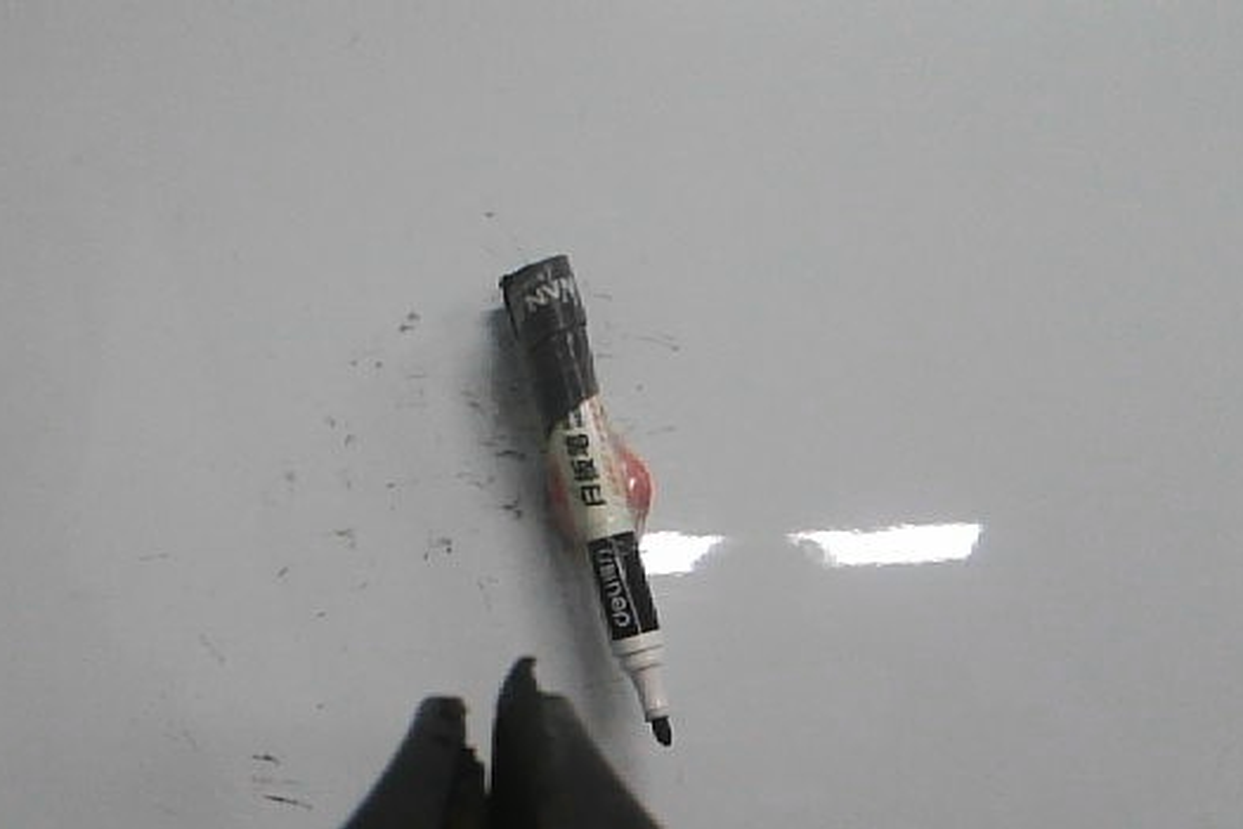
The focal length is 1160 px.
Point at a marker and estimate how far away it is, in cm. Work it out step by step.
Position in the image: (591, 532)
Edges: (519, 270), (661, 646)
Size in pixels = sqrt((661 - 519)^2 + (646 - 270)^2) = 402 px
Real size ≈ 11.2 cm
Depth = focal length * real size / size in pixels = 1160 * 11.2 / 402 = 32.3 cm
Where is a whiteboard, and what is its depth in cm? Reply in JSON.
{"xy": [29, 355], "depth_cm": 35.4}
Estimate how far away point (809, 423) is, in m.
0.348
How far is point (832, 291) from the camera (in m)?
0.351
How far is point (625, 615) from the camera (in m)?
0.318
